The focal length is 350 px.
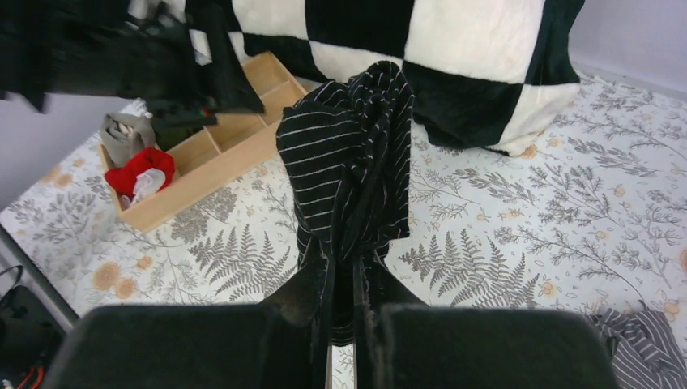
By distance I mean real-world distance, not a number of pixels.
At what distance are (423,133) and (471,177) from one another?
0.099 metres

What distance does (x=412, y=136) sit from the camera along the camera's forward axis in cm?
51.6

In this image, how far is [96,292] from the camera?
1.536 ft

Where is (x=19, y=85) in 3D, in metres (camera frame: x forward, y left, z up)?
(0.229, 0.216, 0.075)

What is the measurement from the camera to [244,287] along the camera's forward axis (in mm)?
442

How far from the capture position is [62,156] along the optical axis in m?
0.632

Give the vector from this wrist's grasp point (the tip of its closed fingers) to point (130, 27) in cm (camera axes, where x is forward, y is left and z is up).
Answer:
(11.8, 16.6, 15.0)

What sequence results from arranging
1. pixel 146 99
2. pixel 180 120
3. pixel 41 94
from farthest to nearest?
pixel 180 120
pixel 146 99
pixel 41 94

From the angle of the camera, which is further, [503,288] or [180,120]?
[503,288]

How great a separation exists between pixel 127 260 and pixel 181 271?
0.089 m

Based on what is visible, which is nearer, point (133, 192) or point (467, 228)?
point (467, 228)

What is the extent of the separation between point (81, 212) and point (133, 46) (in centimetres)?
38.7

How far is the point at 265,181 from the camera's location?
51.7cm

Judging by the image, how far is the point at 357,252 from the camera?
0.118 m

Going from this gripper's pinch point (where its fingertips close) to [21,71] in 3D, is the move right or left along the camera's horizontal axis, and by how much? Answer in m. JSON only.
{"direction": "left", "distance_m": 0.211}

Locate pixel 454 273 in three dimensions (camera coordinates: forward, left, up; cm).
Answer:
(41.1, -12.7, -8.8)

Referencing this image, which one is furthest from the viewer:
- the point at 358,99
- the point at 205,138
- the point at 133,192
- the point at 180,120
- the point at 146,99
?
the point at 205,138

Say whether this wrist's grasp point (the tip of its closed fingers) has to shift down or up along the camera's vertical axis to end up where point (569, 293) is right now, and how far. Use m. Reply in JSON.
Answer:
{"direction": "down", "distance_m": 0.086}

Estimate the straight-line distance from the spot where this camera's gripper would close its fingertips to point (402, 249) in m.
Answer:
0.297

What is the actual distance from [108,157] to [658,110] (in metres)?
0.790

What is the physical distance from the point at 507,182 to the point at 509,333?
0.469 m

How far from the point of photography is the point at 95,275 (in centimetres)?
48.1

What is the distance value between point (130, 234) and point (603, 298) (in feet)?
2.002

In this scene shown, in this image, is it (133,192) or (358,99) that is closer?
(358,99)

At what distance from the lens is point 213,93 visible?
0.337m

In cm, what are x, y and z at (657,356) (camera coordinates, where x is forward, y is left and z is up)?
(31.8, -28.5, -14.5)

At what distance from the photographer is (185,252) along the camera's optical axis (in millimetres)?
478
